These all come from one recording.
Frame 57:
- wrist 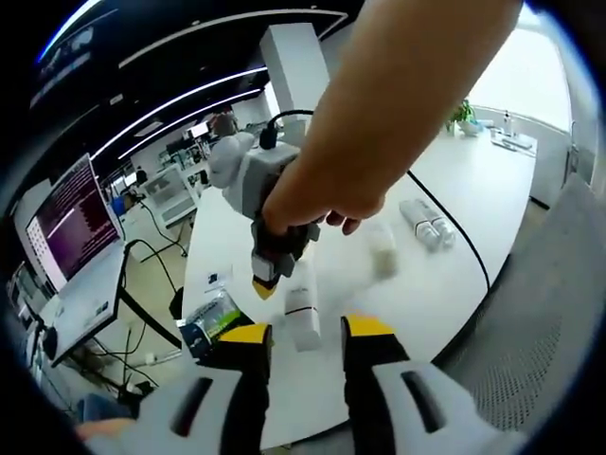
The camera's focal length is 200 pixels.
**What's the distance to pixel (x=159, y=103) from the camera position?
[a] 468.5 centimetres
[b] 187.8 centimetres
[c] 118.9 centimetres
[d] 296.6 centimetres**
[d]

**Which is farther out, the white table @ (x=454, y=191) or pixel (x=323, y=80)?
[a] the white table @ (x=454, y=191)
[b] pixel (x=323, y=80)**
[b]

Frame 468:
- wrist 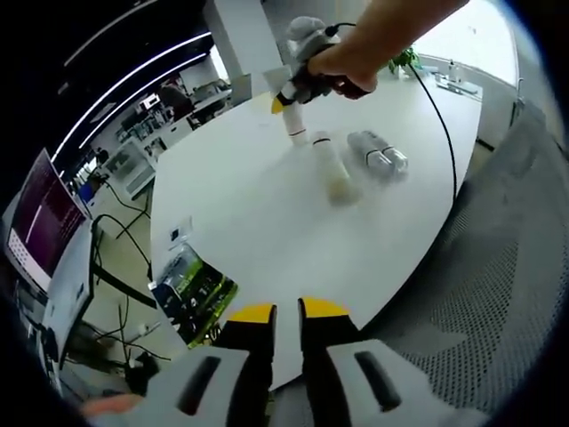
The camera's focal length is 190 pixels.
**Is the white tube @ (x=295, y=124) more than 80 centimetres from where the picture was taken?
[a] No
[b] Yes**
[a]

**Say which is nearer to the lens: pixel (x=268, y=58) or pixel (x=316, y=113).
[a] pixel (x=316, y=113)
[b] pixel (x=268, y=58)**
[a]

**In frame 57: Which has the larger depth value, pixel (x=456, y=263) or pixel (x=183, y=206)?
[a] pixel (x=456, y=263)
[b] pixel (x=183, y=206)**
[b]

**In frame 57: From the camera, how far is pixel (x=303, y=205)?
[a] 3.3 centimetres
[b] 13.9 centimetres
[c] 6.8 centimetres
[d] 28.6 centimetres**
[b]

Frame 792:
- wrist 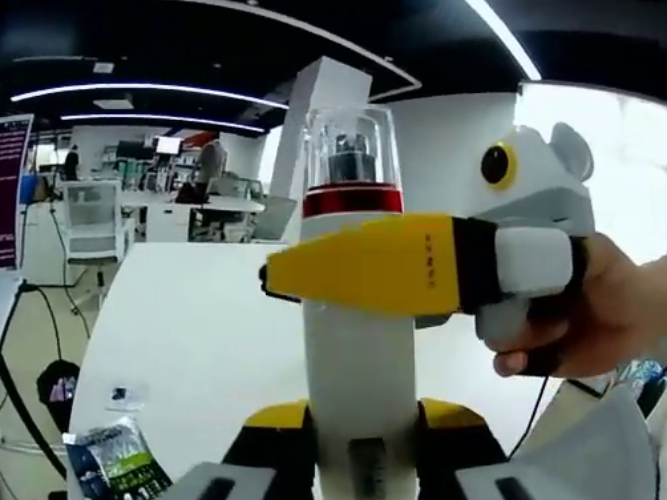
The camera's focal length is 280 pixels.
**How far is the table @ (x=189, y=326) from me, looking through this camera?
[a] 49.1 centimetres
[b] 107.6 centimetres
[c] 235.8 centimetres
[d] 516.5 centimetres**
[a]

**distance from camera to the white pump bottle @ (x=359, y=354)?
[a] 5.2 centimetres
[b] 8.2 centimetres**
[b]

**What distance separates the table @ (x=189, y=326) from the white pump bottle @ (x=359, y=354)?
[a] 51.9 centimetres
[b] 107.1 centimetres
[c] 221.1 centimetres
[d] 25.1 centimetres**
[a]

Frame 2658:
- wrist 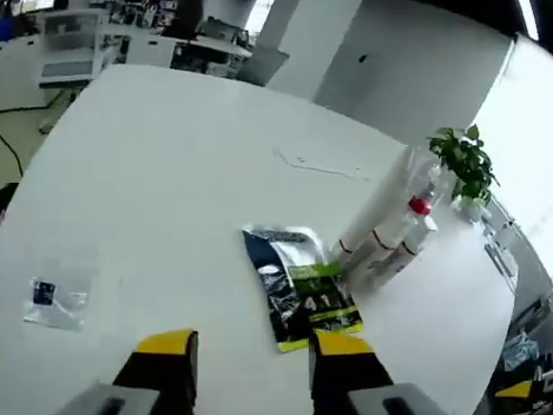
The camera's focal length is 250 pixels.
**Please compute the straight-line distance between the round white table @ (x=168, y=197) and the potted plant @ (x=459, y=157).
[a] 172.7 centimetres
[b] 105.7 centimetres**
[b]

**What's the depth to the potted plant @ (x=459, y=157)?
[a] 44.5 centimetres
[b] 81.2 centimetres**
[b]

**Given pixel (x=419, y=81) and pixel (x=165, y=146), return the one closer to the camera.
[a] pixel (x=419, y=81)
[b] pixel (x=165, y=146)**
[b]

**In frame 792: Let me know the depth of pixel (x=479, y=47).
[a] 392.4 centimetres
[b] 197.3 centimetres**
[b]

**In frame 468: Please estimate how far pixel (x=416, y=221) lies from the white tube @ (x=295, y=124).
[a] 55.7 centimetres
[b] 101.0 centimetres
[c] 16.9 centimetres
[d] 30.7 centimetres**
[d]

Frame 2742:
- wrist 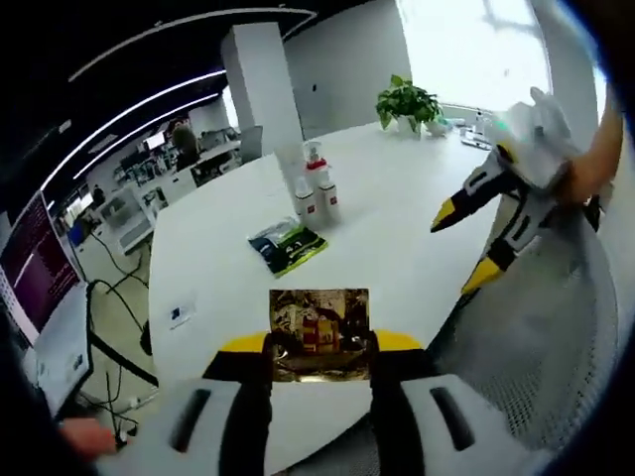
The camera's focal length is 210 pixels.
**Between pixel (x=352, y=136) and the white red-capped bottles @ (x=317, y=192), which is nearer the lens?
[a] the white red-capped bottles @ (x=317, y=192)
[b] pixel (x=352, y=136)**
[a]

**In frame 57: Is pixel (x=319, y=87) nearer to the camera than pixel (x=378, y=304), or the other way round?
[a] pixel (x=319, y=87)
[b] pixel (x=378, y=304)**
[b]

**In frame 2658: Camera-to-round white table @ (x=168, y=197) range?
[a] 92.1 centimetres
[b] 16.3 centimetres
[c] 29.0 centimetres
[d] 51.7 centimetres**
[c]

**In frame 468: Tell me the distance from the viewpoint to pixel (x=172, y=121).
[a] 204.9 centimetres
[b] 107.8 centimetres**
[a]

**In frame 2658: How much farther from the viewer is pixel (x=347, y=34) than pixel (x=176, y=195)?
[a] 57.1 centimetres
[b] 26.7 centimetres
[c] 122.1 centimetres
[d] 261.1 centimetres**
[d]

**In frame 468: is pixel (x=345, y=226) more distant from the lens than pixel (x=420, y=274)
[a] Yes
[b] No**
[a]

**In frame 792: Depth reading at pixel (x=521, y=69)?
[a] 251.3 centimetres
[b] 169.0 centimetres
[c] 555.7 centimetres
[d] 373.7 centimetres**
[b]

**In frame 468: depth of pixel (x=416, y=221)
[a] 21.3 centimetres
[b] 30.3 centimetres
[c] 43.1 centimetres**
[a]

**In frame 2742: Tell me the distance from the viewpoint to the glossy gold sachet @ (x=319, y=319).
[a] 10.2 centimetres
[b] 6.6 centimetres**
[a]

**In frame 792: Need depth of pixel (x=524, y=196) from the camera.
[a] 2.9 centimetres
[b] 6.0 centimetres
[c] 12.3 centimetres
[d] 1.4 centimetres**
[c]

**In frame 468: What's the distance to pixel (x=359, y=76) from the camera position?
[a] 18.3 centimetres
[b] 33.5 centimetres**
[a]

